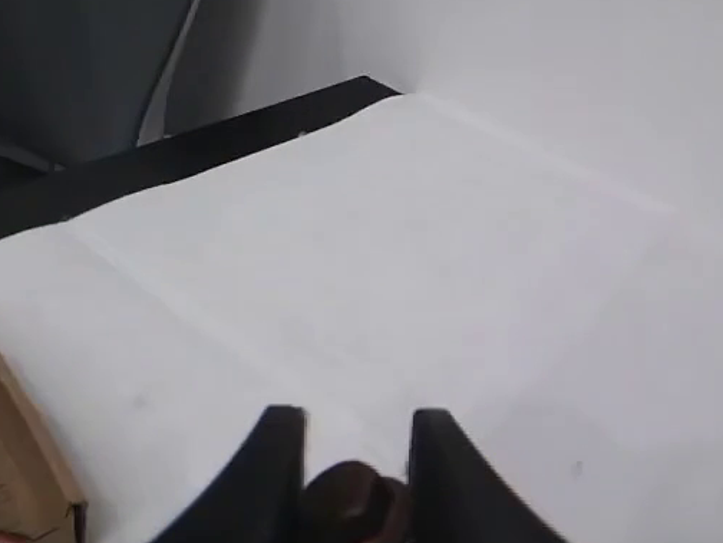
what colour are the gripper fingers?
black or very dark grey

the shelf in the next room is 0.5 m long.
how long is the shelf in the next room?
the shelf in the next room is 0.5 m long.

Camera distance of point <141, 390>? Report lengths in mm. No need to be exact. Answer in a sentence.
From the viewpoint of this photo, point <141, 390> is 357 millimeters away.

So how far is point <410, 272> from the point at <345, 520>? Report lengths in mm. No need to be exact. Answer in a sentence.
The real-world distance between point <410, 272> and the point at <345, 520> is approximately 357 millimeters.

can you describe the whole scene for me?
a white, sheet-like covering with faint crease lines fills most of the view, with a black strip along its far edge and dark grey shapes beyond it at the upper left. part of a brown, cardboard-looking box pokes in at the lower left. at the bottom, two dark gripper fingers sit either side of a shiny, dark reddish-brown rounded thing.

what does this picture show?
it's a close view of a mostly bare white surface, with two dark gripper fingers and a dark rounded object between them at the bottom.

Estimate depth: point <379, 367>. Report lengths in mm. No need to be exact. Answer in a sentence.
Relative to the camera, point <379, 367> sits at a depth of 394 millimeters.

